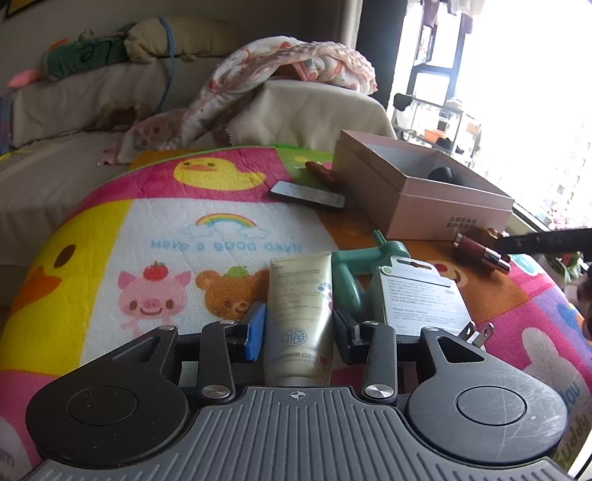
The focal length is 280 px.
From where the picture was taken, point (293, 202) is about 305 millimetres away.
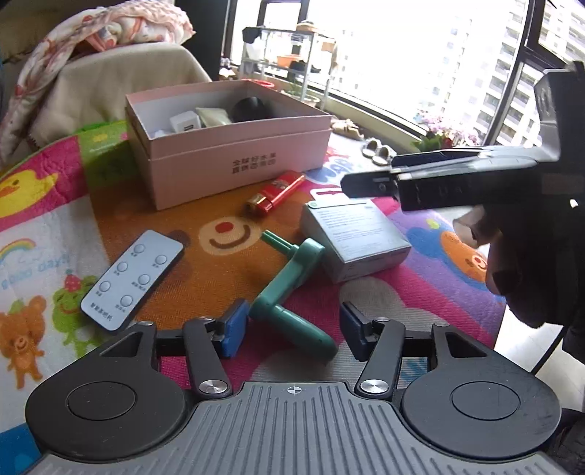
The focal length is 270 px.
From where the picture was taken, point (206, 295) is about 170 millimetres away.
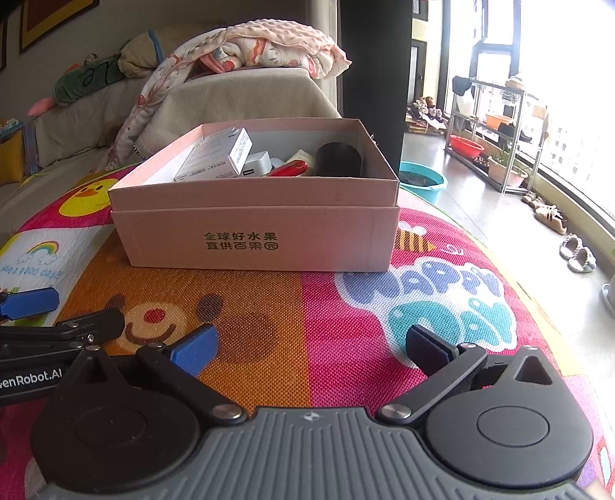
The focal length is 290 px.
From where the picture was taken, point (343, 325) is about 160 millimetres away.
